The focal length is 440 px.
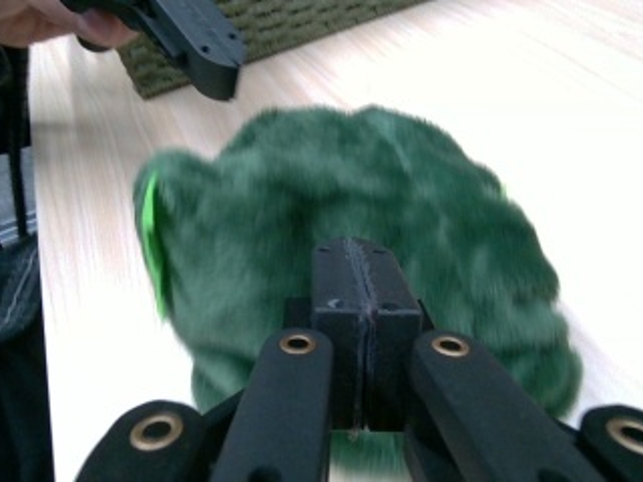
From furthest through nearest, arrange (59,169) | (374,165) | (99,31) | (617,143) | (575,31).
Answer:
(575,31) → (59,169) → (617,143) → (99,31) → (374,165)

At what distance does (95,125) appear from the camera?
32.7cm

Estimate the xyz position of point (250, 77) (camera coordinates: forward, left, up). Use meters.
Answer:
(0.343, 0.057, 0.130)

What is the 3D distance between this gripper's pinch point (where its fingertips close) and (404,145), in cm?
6.0

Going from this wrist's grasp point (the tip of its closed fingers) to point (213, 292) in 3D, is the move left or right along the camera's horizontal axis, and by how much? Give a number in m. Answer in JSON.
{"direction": "left", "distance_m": 0.029}

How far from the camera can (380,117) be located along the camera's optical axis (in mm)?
171

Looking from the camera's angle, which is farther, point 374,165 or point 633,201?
point 633,201

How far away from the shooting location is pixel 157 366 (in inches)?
7.74

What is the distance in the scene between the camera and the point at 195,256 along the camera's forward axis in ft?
0.32

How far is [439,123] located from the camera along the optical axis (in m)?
0.28

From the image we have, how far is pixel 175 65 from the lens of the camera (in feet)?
0.53

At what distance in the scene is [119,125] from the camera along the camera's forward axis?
323mm

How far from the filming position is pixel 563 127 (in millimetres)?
266

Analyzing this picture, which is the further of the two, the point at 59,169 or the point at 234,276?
the point at 59,169

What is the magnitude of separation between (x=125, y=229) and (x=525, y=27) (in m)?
0.33

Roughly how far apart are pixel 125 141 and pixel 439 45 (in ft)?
0.81

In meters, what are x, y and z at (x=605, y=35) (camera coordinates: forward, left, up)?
(0.321, -0.205, 0.149)

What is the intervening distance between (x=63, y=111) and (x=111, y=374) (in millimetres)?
253

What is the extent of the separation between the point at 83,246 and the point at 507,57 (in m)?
0.31

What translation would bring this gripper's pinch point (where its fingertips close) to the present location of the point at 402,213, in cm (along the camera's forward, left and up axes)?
(0.8, -1.8, 1.4)

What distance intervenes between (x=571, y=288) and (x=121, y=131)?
304mm

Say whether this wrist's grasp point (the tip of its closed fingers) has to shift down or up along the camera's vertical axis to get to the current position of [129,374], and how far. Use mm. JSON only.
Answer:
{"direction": "down", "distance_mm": 55}

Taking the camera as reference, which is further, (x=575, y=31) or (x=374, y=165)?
(x=575, y=31)

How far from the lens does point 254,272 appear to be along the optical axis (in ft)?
0.32

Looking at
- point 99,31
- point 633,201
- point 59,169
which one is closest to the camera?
point 99,31

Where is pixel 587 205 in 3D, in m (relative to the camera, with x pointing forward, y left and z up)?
(0.227, -0.136, 0.018)
